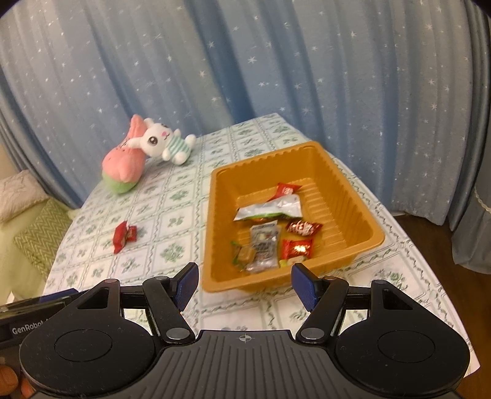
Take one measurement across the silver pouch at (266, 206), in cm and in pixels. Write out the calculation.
Real size ~ 10.3 cm
Opposite edges: (239, 208), (300, 205)
Apparent size = sqrt((300 - 239)**2 + (208 - 205)**2) = 61 px
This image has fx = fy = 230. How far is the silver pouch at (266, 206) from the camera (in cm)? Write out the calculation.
Distance from the camera = focal length * real size / apparent size = 230 * 10.3 / 61 = 38.8 cm
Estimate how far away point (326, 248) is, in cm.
31.1
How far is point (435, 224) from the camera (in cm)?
102.9
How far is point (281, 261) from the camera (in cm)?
30.9
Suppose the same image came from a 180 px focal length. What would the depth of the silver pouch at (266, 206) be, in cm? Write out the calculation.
Distance from the camera = focal length * real size / apparent size = 180 * 10.3 / 61 = 30.4 cm
